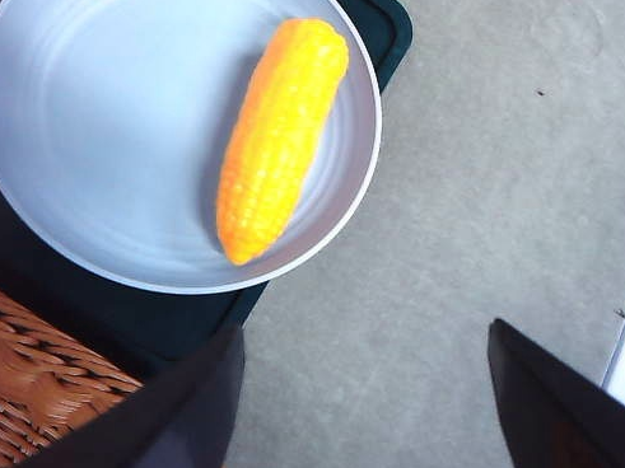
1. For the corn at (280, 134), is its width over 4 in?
No.
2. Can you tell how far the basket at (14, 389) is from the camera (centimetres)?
25.7 cm.
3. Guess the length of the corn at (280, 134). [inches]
5.4 in.
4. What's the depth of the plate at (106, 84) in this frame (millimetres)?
318 mm.
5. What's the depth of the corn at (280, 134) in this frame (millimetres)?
296 mm.
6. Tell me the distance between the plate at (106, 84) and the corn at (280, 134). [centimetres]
10.5 cm.
